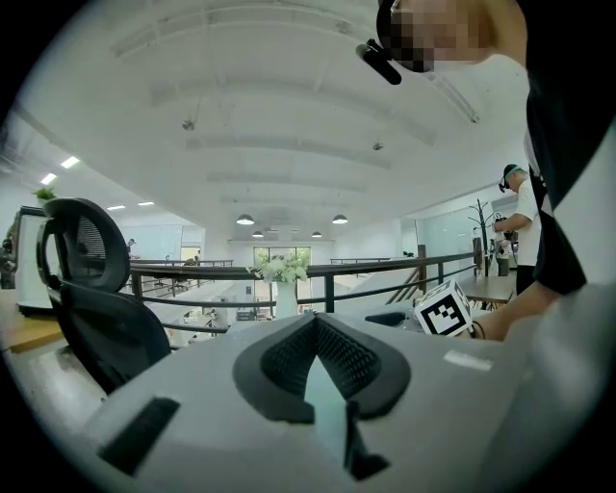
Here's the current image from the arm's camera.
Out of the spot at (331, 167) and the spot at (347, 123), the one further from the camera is the spot at (331, 167).
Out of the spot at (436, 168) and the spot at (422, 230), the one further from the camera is the spot at (422, 230).
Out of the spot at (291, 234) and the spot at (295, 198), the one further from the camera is the spot at (291, 234).
